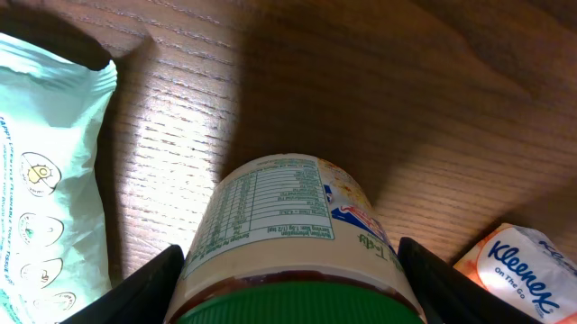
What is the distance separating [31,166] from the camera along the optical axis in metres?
0.080

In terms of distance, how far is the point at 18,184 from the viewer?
3.28 inches

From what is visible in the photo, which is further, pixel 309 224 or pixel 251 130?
pixel 251 130

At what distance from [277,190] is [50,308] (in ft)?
0.321

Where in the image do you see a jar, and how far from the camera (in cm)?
[288, 211], 7.7 cm

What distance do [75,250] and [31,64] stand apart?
0.062 m

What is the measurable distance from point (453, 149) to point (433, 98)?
2.4cm

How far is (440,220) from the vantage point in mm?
128

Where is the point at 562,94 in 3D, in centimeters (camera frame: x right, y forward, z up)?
(10.0, 10.5, 2.4)

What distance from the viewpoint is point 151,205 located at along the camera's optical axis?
0.121 metres

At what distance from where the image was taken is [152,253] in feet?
0.432

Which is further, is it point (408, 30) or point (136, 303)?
point (408, 30)

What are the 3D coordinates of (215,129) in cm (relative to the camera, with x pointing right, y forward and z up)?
(-2.6, 10.7, 1.2)

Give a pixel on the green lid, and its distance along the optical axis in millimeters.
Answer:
(297, 310), 55 millimeters

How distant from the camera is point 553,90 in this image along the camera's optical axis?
0.341 ft

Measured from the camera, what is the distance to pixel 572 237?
0.134 m

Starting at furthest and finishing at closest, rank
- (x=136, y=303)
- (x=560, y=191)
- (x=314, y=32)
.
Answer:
(x=560, y=191) > (x=314, y=32) > (x=136, y=303)

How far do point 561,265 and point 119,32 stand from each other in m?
0.170

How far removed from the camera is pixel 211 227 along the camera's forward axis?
0.274 ft
